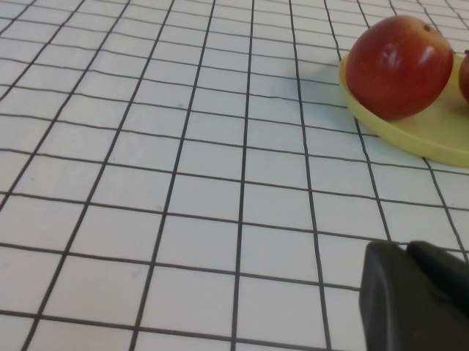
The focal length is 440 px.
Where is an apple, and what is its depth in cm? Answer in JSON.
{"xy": [399, 63], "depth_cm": 34.9}
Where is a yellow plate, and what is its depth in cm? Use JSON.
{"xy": [435, 133], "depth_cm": 38.9}
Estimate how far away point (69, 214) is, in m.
0.271
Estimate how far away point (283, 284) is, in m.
0.252
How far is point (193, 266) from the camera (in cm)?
25.3
